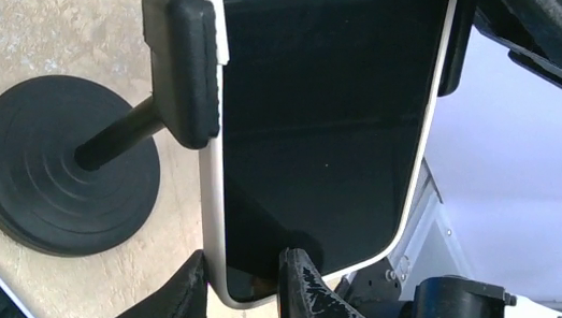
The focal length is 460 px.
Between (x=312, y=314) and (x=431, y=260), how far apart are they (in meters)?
0.599

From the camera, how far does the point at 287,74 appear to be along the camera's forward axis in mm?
121

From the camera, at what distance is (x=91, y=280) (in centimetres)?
28.6

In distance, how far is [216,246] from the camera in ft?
0.442

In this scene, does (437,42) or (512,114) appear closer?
(437,42)

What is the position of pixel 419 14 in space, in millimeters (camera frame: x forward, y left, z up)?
(126, -37, 39)

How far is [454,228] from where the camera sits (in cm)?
71.1

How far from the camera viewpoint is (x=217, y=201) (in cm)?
12.7

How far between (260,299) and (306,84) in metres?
0.058

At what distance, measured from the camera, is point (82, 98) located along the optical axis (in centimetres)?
29.3

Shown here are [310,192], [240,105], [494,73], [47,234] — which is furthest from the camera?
[494,73]

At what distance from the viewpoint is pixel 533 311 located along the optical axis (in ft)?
1.191

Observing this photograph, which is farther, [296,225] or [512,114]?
[512,114]

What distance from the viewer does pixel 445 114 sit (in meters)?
0.623

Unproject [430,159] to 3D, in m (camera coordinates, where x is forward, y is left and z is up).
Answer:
(0.671, -0.216, -0.001)

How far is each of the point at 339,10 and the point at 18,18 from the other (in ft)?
0.811

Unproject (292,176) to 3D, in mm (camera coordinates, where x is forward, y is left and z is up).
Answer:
(136, -3, -5)

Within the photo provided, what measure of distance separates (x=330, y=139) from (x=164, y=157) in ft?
0.768

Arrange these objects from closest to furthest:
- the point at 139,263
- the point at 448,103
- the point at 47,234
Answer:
the point at 47,234 < the point at 139,263 < the point at 448,103

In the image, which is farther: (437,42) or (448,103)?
(448,103)

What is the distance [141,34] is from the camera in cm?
35.1

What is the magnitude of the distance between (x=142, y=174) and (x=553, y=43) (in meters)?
0.259

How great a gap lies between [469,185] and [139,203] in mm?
510
